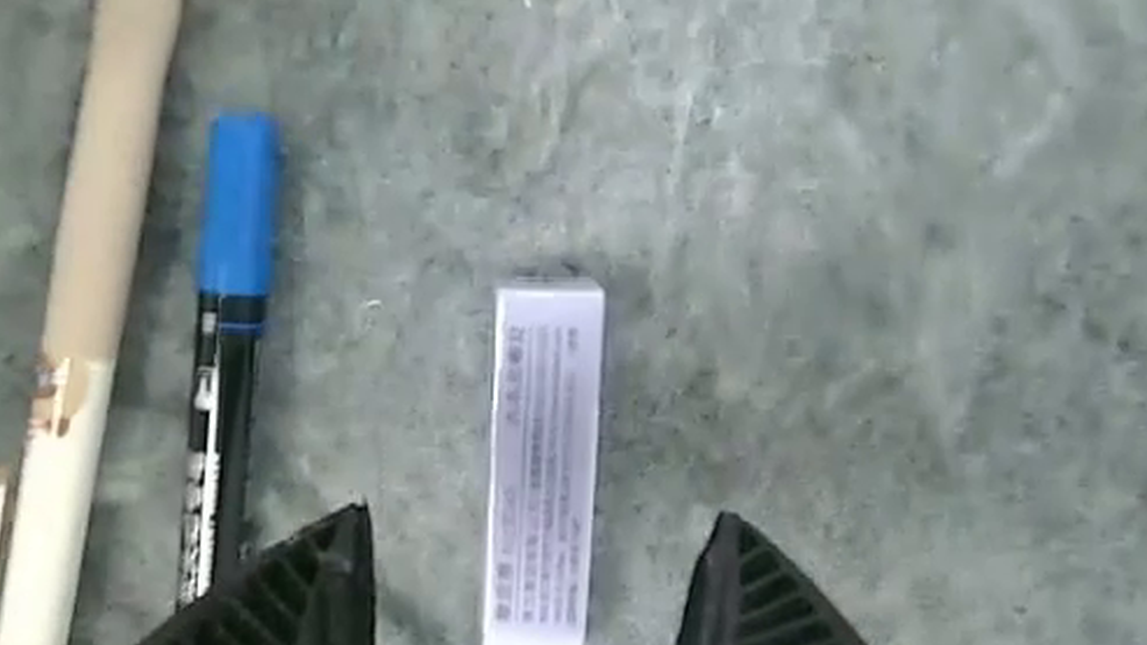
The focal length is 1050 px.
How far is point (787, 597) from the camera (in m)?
0.113
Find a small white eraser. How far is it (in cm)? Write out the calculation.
Location: (540, 487)
Opposite edges: (489, 484), (594, 489)
Apparent span = √((594 − 489)² + (489 − 484)²) = 105 px
Physical span ≈ 1.5 cm
Distance = focal length × physical span / apparent span = 1050 × 1.5 / 105 = 15.0 cm
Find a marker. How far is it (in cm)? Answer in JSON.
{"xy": [226, 376], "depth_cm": 15.5}
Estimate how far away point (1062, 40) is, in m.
0.152
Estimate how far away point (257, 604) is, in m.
0.114
